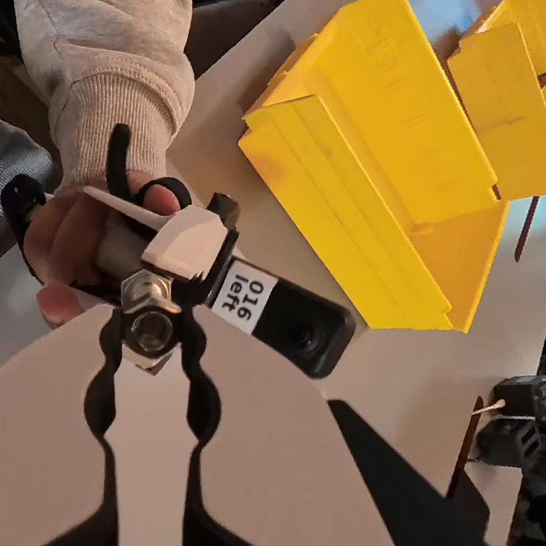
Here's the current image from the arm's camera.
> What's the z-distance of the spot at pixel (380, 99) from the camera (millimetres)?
The depth is 651 mm.
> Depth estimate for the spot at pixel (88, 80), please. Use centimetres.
Somewhere near 32.3 cm.
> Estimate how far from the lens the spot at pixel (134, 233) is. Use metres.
Maybe 0.238 m.
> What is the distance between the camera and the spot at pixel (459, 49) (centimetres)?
Maybe 98.3 cm.
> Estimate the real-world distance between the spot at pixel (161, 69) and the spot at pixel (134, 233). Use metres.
Looks like 0.156 m.
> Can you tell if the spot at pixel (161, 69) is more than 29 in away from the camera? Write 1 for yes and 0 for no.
0
